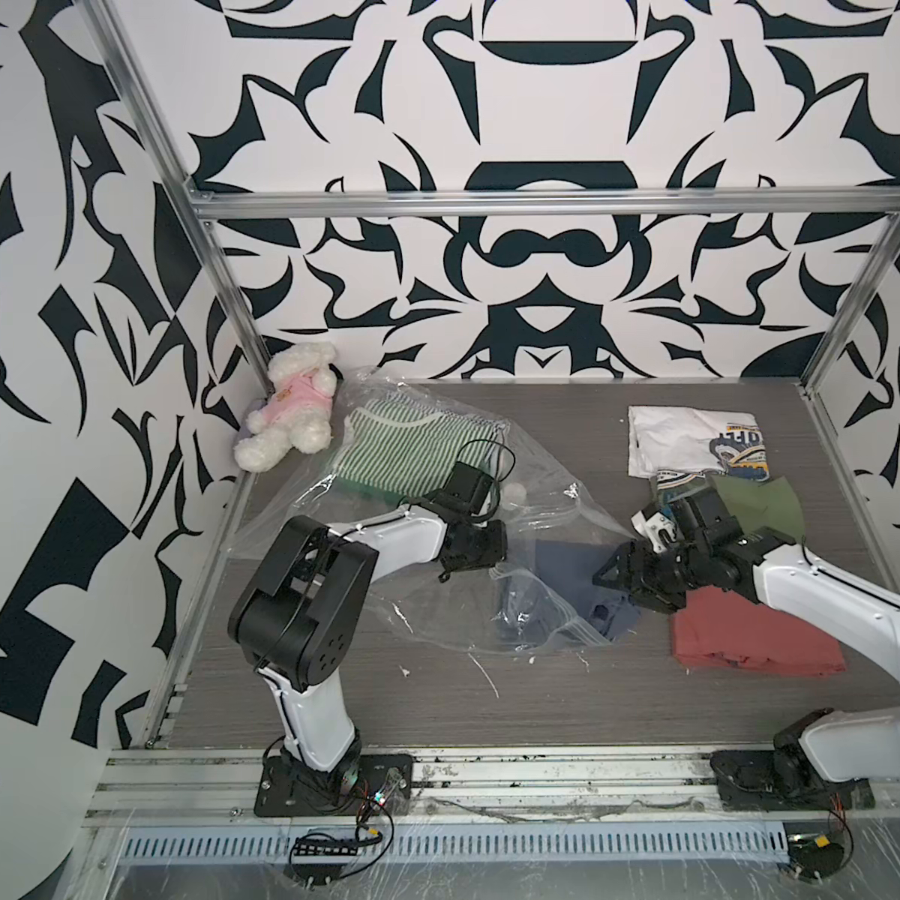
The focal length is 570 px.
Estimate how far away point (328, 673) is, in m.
0.51
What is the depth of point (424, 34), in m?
0.77
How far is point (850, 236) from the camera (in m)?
1.01
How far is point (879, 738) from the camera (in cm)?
53.3
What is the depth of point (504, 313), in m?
1.13
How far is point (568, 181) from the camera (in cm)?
94.1
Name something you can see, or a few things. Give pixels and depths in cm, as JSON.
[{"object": "white printed tank top", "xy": [661, 439], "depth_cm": 111.0}, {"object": "aluminium frame back crossbar", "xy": [550, 202], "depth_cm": 97.6}, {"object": "white teddy bear pink shirt", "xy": [298, 413], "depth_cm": 104.4}, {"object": "white slotted cable duct", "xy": [688, 843], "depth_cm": 71.7}]
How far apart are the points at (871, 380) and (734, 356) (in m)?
0.26
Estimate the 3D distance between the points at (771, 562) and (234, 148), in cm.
96.2
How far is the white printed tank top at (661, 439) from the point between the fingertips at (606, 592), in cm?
38.3
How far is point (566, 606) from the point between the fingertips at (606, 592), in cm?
6.7
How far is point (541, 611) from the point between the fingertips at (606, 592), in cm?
10.4
